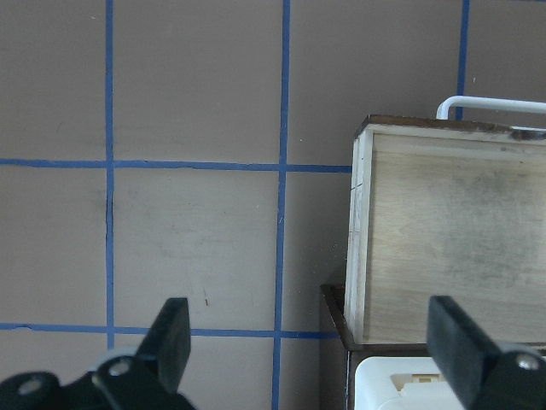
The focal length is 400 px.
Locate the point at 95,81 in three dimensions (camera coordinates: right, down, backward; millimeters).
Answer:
(-251, -166, -541)

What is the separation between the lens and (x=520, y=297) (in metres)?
0.437

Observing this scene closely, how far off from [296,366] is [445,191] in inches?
12.61

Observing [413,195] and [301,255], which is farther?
[301,255]

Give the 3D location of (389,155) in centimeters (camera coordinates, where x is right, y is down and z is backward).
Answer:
(12.3, -5.5, -44.9)

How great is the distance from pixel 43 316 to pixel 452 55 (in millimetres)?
673

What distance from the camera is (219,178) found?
55.1 centimetres

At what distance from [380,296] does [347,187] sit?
171 mm

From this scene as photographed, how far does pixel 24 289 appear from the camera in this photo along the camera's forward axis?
0.561 metres

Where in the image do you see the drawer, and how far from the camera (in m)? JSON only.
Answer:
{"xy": [452, 248], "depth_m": 0.440}

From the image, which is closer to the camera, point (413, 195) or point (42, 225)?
point (413, 195)

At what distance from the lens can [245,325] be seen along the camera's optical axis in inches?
22.28

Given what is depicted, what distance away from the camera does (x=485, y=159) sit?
0.447 m

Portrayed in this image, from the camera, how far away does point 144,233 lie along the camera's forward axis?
556mm

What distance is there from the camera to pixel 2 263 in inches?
21.97

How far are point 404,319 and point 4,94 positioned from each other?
1.939 feet

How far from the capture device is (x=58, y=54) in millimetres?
538

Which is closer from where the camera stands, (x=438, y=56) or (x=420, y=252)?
(x=420, y=252)
